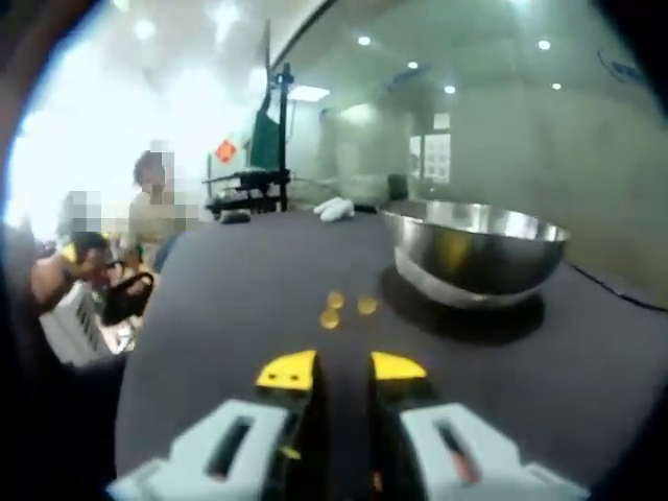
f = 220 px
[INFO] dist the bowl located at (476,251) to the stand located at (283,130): 38.9 inches
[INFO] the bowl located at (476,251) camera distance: 4.5 inches
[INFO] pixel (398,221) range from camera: 6.1 inches
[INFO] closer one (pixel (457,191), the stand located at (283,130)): pixel (457,191)
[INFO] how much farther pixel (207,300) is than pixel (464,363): 3.0 inches
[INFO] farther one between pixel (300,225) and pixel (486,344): pixel (300,225)
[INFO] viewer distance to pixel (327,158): 45.8 inches
